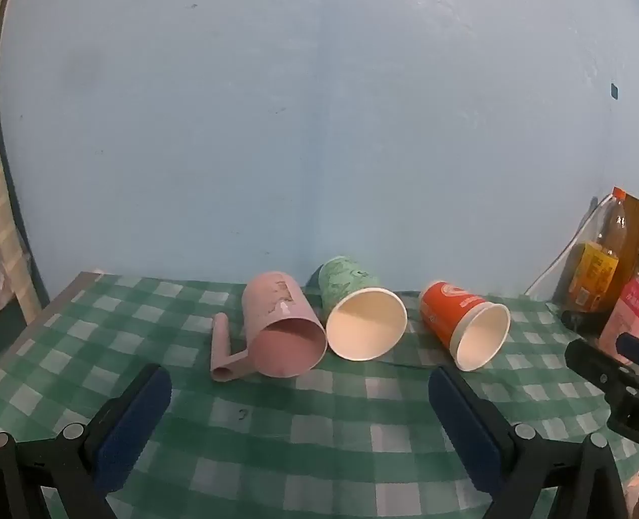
the depth at the surface at (449,182)? Answer: 39.9 cm
farther from camera: the surface at (470,93) or the surface at (143,456)? Answer: The surface at (470,93)
If I drew a straight line from the surface at (470,93) to the surface at (256,460), how long would it be? Answer: 48.5 cm
How far is the surface at (256,460) from me, looking through this camera? Answer: 19.7 cm
camera distance: the surface at (126,368) less than the surface at (215,183)? True or false? Answer: True
Along the viewing direction, how far away is the surface at (332,12)? Answer: 29.3 cm
